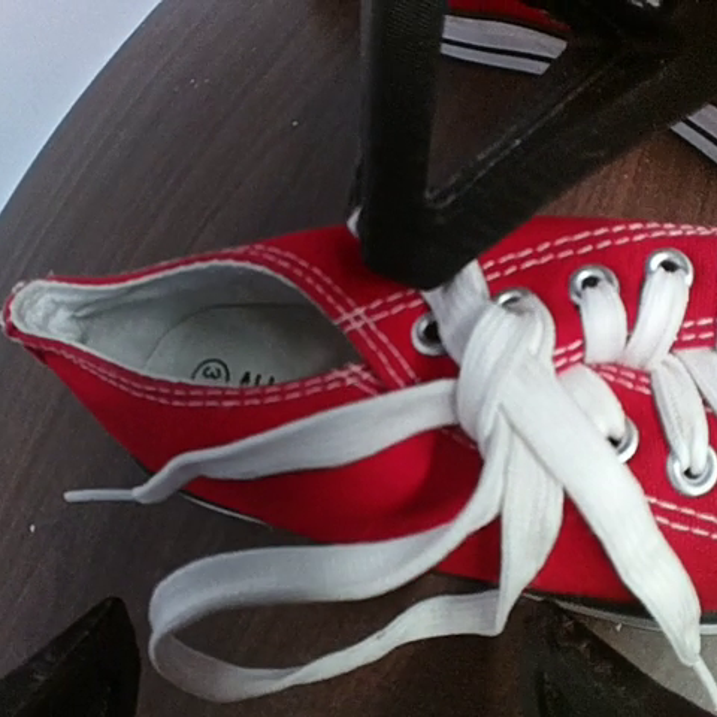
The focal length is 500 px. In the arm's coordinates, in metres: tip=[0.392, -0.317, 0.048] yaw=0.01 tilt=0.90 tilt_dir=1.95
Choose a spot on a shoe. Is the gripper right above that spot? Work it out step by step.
Shoe: at (356, 411)
Where the gripper would land: (382, 618)
Error right in the picture ≈ 0.015 m, ignoring height (the point only appears left of the landing spot because of the viewpoint)
Error up in the picture ≈ 0.039 m
Picture right, in the arm's axes = (cos(yaw), sin(yaw)) = (cos(0.01), sin(0.01)) = (1.000, 0.010)
Picture up, in the arm's axes = (-sin(yaw), cos(yaw)) = (-0.010, 1.000)
Move = error right × picture right + error up × picture up = 0.015 × (1.000, 0.010) + 0.039 × (-0.010, 1.000) = (0.015, 0.039) m
Target = tip + move = (0.392, -0.317) + (0.015, 0.039) = (0.407, -0.278) m
Distance to move = √(0.015² + 0.039²) = 0.042 m
Lined up (within 0.02 m)? 0.042 ≥ 0.02, so no
